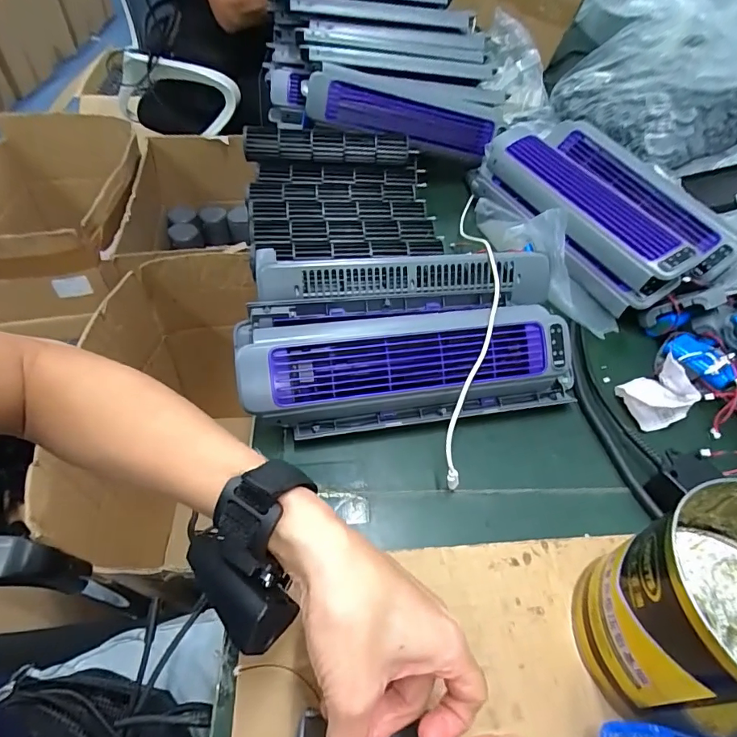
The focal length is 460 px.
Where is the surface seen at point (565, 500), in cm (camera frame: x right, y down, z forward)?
(16.7, 11.2, 38.6)

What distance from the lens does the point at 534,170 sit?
59.8 cm

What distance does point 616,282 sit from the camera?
52.9 centimetres

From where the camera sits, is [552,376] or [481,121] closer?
[552,376]

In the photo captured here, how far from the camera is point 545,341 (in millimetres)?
421

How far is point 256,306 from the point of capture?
1.382ft

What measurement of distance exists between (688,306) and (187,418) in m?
0.499

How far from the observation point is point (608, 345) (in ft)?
1.647

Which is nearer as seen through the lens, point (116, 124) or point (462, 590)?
point (462, 590)

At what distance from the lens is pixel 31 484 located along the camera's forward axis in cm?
57.3

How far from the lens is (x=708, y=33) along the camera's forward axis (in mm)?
586

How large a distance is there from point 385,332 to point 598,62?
0.603 m

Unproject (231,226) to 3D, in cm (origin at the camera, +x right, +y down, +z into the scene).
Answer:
(-34.4, -35.6, 114.0)

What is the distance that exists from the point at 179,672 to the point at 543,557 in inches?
14.22

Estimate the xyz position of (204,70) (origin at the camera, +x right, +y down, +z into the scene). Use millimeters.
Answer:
(-336, -609, 932)

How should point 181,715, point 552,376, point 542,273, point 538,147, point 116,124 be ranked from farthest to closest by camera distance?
point 116,124
point 538,147
point 542,273
point 552,376
point 181,715

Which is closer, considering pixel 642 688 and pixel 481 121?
pixel 642 688

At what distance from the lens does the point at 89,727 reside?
0.315 meters

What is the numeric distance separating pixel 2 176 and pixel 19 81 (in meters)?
1.098

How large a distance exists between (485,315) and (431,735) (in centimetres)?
30.6

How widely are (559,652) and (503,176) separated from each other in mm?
547

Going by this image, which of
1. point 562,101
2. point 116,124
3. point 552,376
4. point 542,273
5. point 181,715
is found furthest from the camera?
point 116,124

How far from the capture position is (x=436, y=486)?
1.270 feet
